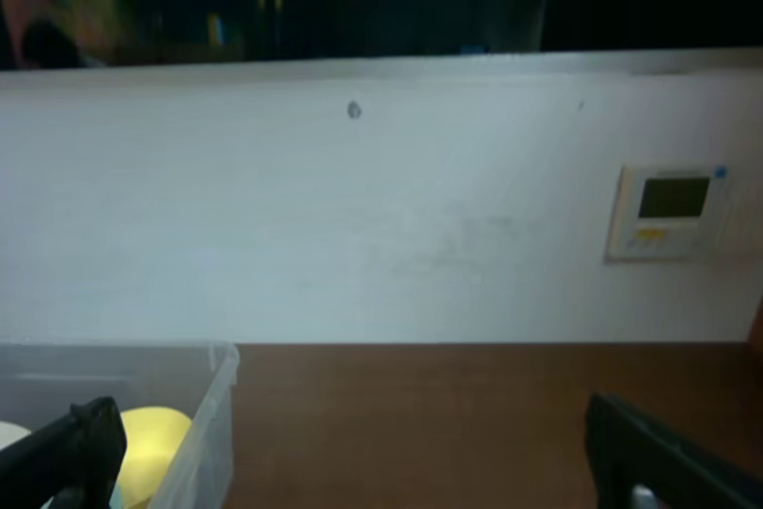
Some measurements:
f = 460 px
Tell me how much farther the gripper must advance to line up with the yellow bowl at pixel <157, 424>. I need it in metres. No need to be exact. 0.26 metres.
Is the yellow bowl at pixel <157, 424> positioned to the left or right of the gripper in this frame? Left.
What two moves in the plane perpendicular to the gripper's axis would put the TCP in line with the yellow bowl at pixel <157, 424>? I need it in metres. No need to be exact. 0.18 metres left, 0.26 metres down.
